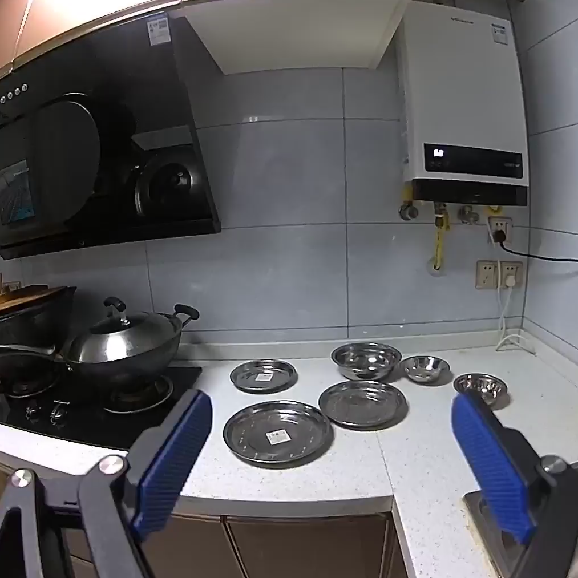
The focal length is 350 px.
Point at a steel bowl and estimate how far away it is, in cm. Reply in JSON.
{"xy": [490, 389], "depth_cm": 72.3}
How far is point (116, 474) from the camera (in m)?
0.07
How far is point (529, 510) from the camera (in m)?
0.07
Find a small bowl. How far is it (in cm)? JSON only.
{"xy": [360, 360], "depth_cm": 92.1}
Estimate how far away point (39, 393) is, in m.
0.68
